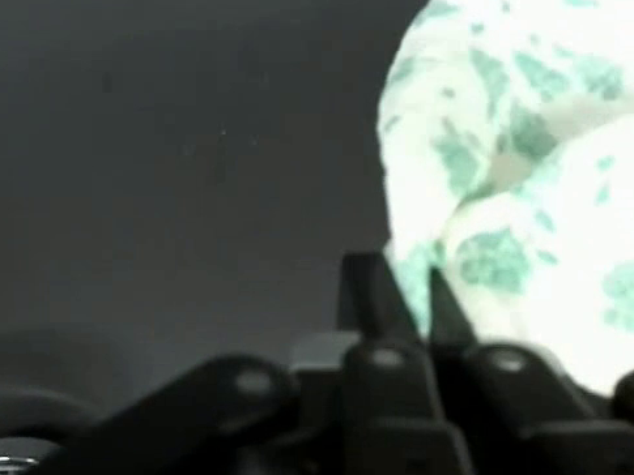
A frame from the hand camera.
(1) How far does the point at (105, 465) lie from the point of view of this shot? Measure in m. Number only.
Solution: 0.103
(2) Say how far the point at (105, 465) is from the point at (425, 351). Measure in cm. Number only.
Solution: 5.2
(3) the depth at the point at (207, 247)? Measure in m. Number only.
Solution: 0.439
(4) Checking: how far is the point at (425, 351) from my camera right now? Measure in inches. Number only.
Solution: 5.4
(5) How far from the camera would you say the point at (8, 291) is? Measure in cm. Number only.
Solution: 44.9
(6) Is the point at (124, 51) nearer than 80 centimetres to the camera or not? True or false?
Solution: true
